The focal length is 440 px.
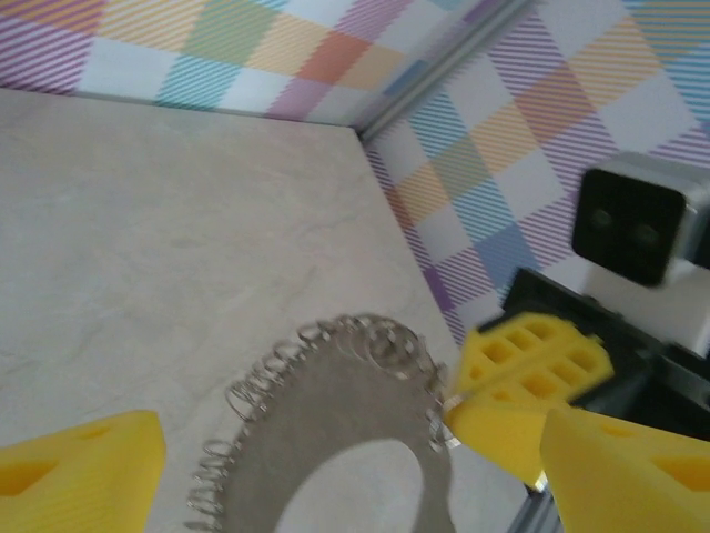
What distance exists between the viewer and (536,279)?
0.677ft

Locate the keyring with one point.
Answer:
(333, 429)

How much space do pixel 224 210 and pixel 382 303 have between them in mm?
269

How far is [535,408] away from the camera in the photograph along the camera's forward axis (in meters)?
0.139

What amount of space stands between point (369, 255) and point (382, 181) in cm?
24.4

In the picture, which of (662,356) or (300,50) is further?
(300,50)

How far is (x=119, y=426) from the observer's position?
81 millimetres

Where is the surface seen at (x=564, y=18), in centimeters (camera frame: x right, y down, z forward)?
(31.3, -36.2, 62.6)

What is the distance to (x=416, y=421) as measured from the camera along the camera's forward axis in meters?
0.154

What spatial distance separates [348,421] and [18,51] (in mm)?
462

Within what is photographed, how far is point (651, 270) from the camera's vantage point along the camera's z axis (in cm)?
16.3

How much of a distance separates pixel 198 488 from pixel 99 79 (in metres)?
0.426

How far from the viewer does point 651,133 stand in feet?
1.921

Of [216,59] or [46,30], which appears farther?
[216,59]

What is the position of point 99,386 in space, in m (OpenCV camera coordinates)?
(-0.210, 0.100, 0.364)

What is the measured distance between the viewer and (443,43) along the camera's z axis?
0.705 m

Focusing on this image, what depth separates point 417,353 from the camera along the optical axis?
0.534ft
